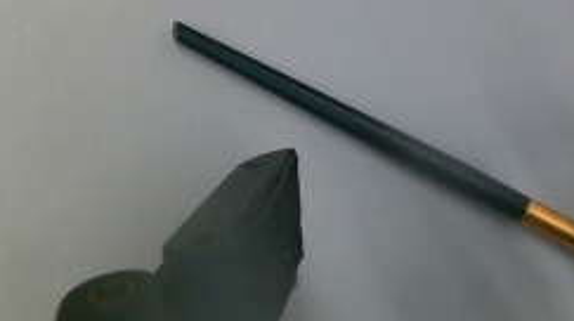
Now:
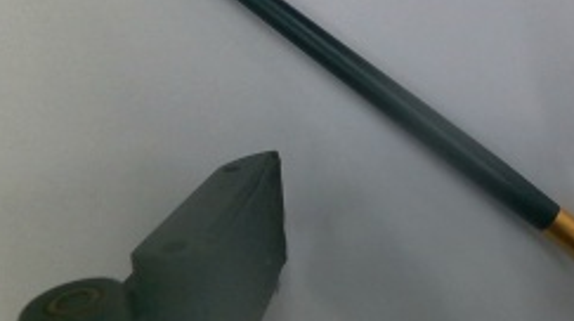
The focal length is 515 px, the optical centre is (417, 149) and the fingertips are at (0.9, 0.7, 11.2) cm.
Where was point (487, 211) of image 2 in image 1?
[470, 213]
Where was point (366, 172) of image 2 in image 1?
[363, 196]
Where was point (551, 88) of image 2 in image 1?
[505, 105]
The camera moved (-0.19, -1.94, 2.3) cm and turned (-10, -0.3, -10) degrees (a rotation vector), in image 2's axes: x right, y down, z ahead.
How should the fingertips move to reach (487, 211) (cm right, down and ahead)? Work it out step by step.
In image 1: (470, 213)
Lens distortion: small
Without the rotation = (470, 213) rotated by (10, 0.3, 10) degrees = (468, 132)
Parallax in y = 132 − 211 = -79 px
Pixels from centre = 132 − 149 = -17 px
Depth = (focal length × move down − pixels from centre × move ahead) ÷ parallax = (515 × (-1.94) − (-17) × 2.3) ÷ (-79) = (-999.1 − (-39.1)) ÷ (-79) = -960 ÷ (-79) = 12.2 cm
Right of the camera = (x − centre x) × depth ÷ focal length = (487 − 417) × 12.2 ÷ 515 = 1.7 cm
Down from the camera = (y − centre y) × depth ÷ focal length = (211 − 149) × 12.2 ÷ 515 = 1.5 cm
From the fingertips = (right, down, depth) − fingertips = (1.7, 1.5, 12.2) − (0.9, 0.7, 11.2) = (0.8, 0.8, 1.0) cm
Between the fingers? maybe
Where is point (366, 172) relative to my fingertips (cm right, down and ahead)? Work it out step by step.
In image 1: (363, 196)
Lens distortion: small
Without the rotation = (363, 196) rotated by (10, 0.3, 10) degrees = (366, 96)
Parallax in y = 96 − 172 = -76 px
Pixels from centre = 96 − 149 = -53 px
Depth = (focal length × move down − pixels from centre × move ahead) ÷ parallax = (515 × (-1.94) − (-53) × 2.3) ÷ (-76) = (-999.1 − (-121.9)) ÷ (-76) = -877.2 ÷ (-76) = 11.5 cm
Right of the camera = (x − centre x) × depth ÷ focal length = (366 − 417) × 11.5 ÷ 515 = -1.1 cm
Down from the camera = (y − centre y) × depth ÷ focal length = (172 − 149) × 11.5 ÷ 515 = 0.5 cm
From the fingertips = (right, down, depth) − fingertips = (-1.1, 0.5, 11.5) − (0.9, 0.7, 11.2) = (-2.0, -0.2, 0.3) cm
Between the fingers? maybe
